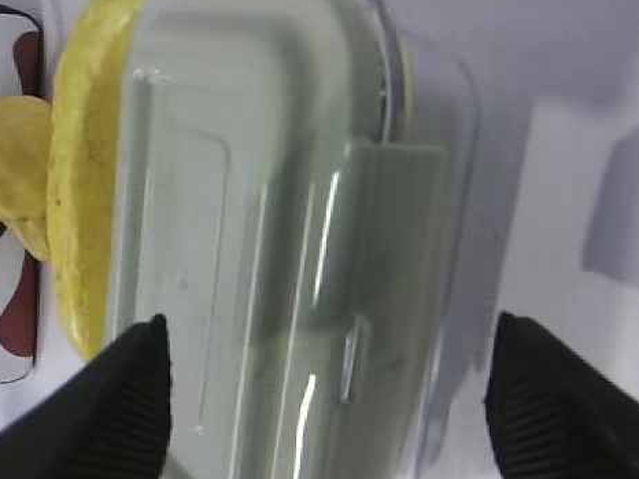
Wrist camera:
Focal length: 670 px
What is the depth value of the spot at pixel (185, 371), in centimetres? The camera is 16.7 cm from the spot at pixel (185, 371).
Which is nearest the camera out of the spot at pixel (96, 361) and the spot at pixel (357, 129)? Should be the spot at pixel (96, 361).
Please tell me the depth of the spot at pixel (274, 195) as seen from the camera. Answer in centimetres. Somewhere near 13.3 cm.
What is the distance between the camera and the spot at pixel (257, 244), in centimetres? It's roughly 13.8 cm from the lens.
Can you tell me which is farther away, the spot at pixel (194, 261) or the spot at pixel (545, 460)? I think the spot at pixel (194, 261).
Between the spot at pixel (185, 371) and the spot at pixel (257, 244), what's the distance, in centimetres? The distance is about 4.7 cm.
